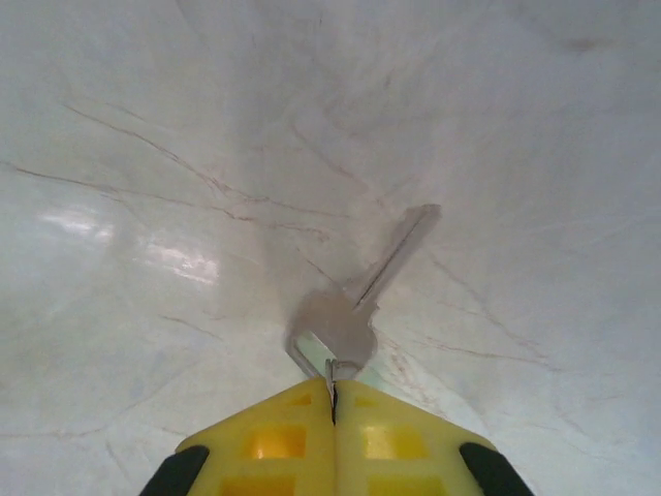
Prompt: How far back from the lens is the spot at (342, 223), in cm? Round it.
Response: Close to 10cm.

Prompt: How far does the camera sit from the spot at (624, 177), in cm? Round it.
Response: Its depth is about 10cm.

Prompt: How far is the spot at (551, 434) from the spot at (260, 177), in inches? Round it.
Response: Roughly 5in in a straight line.

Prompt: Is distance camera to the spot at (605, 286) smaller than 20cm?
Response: Yes

